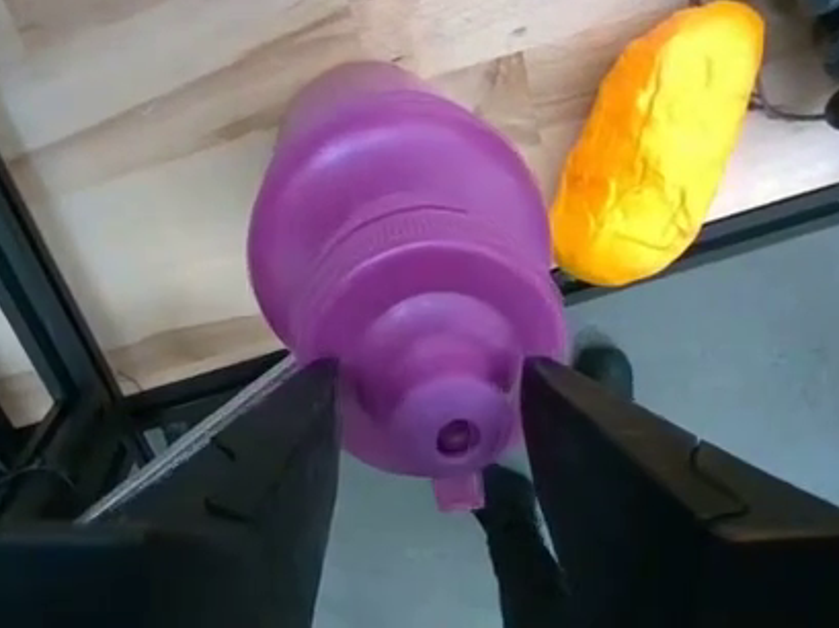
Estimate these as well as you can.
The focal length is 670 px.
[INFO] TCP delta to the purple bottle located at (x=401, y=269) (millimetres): 6 left, 19 up and 2 forward
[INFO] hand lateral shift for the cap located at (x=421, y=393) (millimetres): 3 left
